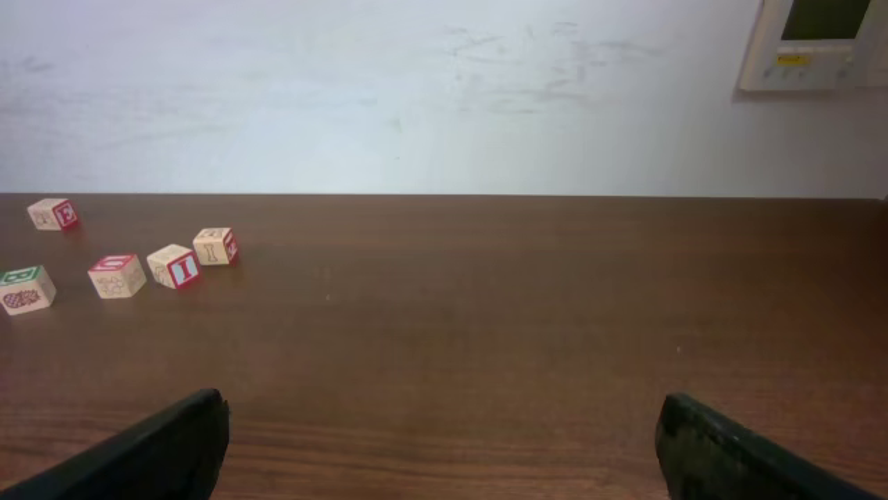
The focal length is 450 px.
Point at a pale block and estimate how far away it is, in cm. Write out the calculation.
Pixel: (25, 284)
Edge pixels: (21, 270), (31, 310)
Size in the image = √((31 − 21)² + (310 − 270)²) = 41 px
Actual size ≈ 3.8 cm
Distance from the camera = focal length × actual size / size in the image = 450 × 3.8 / 41 = 41.7 cm
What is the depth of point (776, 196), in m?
0.61
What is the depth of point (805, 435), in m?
0.29
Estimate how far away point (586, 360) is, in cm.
34.9
